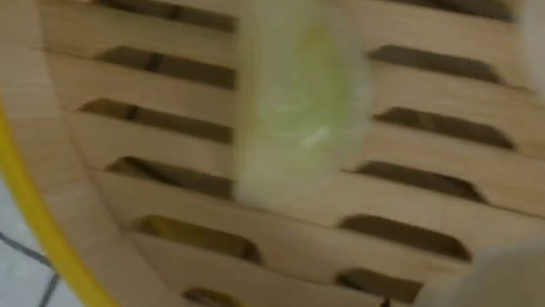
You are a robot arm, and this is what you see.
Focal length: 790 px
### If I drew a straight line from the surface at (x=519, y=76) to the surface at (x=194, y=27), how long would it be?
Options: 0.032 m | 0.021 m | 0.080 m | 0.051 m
0.080 m

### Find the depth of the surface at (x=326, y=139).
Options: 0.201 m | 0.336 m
0.201 m

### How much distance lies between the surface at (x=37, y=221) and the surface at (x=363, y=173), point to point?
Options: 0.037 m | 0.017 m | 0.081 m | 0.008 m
0.081 m

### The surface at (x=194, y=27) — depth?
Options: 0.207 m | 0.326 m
0.207 m

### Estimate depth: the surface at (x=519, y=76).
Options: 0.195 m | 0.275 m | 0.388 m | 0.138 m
0.195 m

